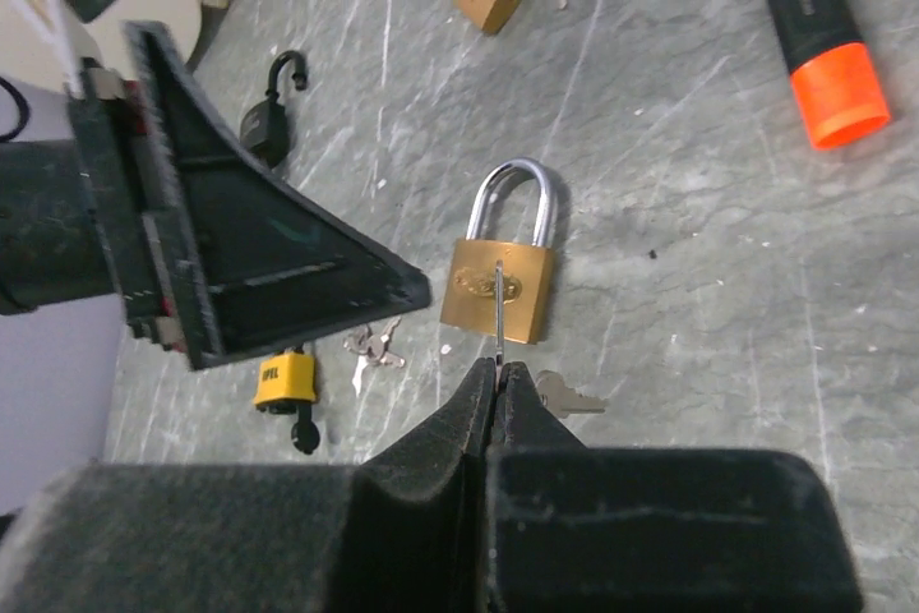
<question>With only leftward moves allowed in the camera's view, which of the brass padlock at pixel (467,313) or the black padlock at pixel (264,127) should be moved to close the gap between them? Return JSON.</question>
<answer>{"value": "the brass padlock"}</answer>
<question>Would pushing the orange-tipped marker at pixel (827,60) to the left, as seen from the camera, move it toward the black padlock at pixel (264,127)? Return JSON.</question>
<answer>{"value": "yes"}</answer>
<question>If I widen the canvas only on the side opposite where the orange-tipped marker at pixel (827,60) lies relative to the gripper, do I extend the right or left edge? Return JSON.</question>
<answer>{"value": "left"}</answer>
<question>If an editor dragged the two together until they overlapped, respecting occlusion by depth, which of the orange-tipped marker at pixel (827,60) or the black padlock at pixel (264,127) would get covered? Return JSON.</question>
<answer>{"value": "the black padlock"}</answer>
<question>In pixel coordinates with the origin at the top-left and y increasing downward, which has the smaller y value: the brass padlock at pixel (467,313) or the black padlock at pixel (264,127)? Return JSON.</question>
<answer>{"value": "the black padlock"}</answer>
